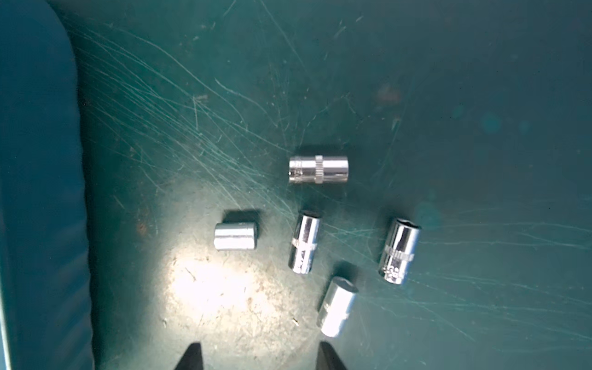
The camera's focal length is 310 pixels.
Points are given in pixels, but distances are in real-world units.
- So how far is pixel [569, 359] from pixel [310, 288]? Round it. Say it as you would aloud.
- Thirteen centimetres.
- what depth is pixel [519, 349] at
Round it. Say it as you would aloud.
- Sixteen centimetres.
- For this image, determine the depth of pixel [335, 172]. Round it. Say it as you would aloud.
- Fourteen centimetres.
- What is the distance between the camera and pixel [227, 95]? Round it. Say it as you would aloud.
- Fourteen centimetres.
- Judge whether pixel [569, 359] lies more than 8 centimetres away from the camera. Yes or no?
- Yes.
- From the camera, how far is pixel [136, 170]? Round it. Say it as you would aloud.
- Fifteen centimetres.
